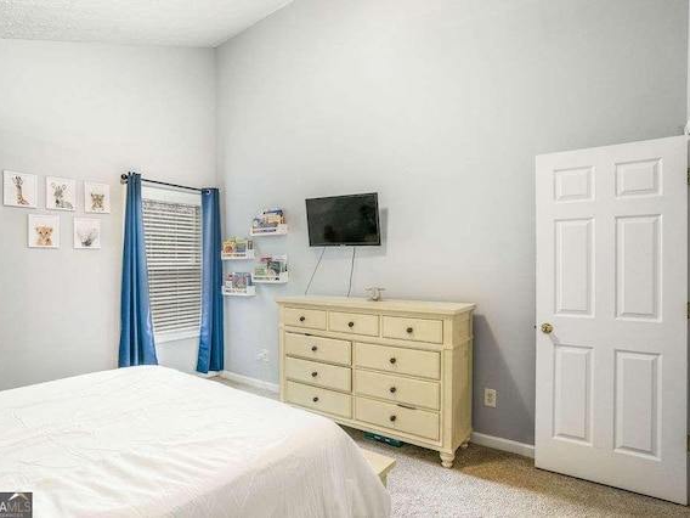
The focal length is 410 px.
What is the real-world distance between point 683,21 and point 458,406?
103 inches

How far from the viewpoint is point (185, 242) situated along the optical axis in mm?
4397

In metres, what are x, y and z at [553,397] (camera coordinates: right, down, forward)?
(1.31, 0.87, 2.56)

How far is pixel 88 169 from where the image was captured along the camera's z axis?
11.8 feet

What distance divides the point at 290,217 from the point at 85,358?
222cm

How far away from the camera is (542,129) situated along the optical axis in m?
2.71

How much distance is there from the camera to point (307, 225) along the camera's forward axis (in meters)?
3.74

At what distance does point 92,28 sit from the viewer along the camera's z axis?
332cm

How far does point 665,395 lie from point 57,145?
4656 millimetres

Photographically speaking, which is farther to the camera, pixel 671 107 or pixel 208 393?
pixel 671 107

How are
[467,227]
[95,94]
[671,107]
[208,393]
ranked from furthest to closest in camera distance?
[95,94] → [467,227] → [671,107] → [208,393]

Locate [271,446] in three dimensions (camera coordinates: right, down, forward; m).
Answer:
(-0.25, 0.64, 1.39)

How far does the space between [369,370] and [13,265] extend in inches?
113

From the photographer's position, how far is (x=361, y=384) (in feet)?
9.71

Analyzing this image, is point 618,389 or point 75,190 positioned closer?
point 618,389

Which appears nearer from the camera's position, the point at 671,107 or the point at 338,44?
the point at 671,107

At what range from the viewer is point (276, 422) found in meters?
1.58

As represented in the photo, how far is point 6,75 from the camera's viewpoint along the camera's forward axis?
313 centimetres

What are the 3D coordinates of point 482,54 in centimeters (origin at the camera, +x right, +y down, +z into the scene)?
(99, -146, 291)

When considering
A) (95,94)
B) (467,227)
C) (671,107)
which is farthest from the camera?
(95,94)

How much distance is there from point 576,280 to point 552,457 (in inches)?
44.1

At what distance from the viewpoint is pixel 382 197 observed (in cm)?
341

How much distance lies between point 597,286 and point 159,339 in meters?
3.85
